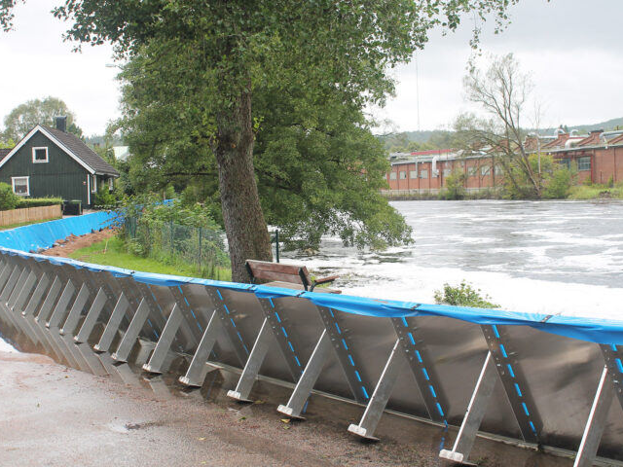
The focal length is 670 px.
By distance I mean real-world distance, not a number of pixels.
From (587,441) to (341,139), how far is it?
1972 centimetres

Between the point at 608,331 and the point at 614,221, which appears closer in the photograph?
the point at 608,331

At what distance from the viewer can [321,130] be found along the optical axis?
77.2 feet

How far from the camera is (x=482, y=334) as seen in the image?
507 centimetres

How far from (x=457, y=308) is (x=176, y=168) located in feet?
64.8

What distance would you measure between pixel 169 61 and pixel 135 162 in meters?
13.4

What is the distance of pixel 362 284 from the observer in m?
18.7

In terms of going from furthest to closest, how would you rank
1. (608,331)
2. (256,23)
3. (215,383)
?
(256,23) → (215,383) → (608,331)

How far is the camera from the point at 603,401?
434 cm

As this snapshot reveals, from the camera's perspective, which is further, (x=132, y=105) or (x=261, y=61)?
(x=132, y=105)

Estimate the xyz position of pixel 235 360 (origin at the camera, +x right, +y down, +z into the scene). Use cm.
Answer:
(-88, 146, 771)

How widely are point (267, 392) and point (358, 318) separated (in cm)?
163

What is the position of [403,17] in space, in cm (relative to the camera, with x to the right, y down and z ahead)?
(155, -364, 1125)

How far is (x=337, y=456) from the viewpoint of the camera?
201 inches

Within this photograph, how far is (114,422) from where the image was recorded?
6.04 metres

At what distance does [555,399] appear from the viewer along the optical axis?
485 centimetres

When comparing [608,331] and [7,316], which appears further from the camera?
[7,316]

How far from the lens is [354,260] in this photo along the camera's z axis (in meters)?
25.6

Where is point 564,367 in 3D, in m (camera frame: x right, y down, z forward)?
(1.78, 0.94, 4.70)

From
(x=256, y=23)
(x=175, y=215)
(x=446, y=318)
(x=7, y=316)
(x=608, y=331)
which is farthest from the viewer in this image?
(x=175, y=215)

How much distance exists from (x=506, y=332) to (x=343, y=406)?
6.89 ft

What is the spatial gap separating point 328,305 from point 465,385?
1.33 meters

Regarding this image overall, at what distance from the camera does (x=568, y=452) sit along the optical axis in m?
4.98
